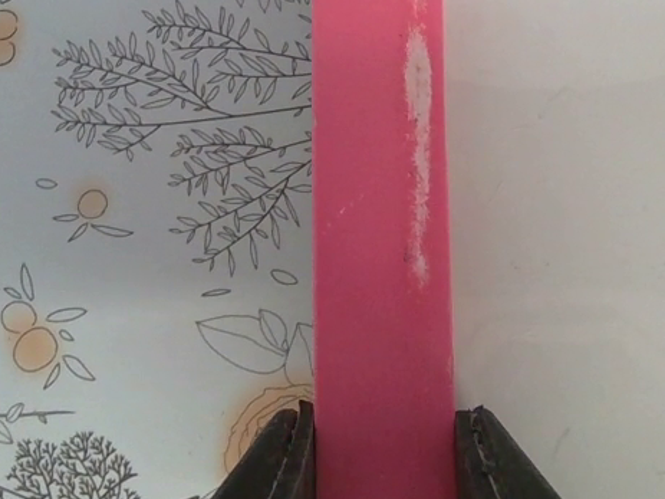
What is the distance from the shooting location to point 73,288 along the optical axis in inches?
6.86

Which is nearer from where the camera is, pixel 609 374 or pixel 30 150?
pixel 609 374

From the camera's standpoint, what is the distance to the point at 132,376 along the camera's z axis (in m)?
0.172

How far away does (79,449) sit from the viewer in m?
0.173

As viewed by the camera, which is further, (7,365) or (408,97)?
(7,365)

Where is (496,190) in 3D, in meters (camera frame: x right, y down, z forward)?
(0.041, -0.015, 0.154)

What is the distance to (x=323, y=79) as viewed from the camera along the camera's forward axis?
10.0 centimetres

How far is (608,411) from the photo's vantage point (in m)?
0.146

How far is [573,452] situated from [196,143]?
125 mm

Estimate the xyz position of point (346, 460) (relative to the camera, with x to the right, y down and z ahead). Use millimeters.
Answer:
(2, 30, 90)

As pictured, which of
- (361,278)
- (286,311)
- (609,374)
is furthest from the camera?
(286,311)

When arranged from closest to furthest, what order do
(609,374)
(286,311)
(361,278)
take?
(361,278)
(609,374)
(286,311)

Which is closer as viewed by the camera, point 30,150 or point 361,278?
point 361,278

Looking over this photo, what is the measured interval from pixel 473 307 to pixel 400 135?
6.7cm

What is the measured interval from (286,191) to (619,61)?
93 mm

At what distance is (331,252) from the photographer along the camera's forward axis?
9.6cm

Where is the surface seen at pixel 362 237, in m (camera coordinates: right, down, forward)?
(0.005, -0.002, 0.097)

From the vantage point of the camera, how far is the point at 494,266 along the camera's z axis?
153 millimetres

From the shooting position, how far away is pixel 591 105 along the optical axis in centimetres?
15.1

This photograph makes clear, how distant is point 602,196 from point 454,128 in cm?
4.1

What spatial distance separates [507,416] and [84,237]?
12.1 centimetres

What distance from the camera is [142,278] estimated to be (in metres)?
0.172

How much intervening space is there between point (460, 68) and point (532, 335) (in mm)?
70
